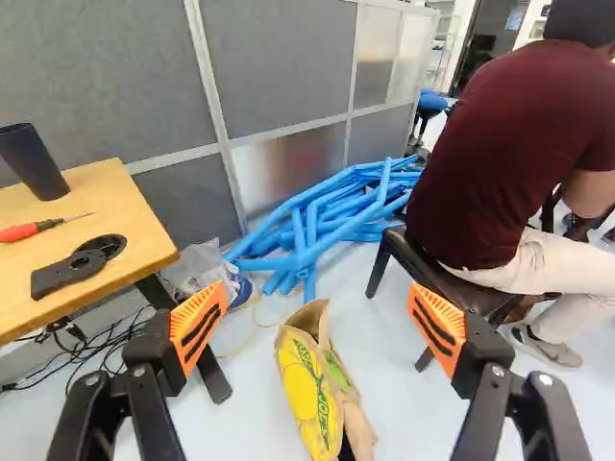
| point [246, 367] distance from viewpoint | 940 millimetres |
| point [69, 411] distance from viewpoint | 87 millimetres |
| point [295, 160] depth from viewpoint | 1360 millimetres |
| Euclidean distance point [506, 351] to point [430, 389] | 997 millimetres |
